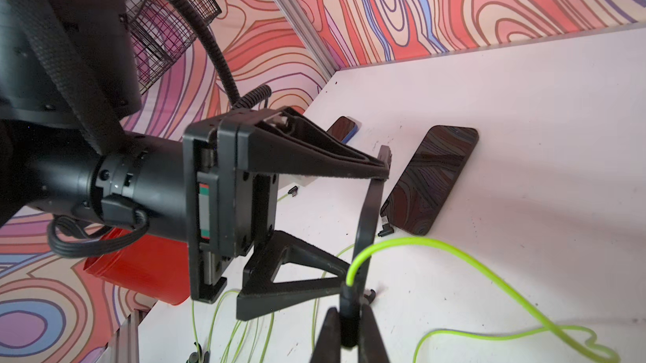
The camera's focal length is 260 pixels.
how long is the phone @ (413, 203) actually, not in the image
0.151 meters.
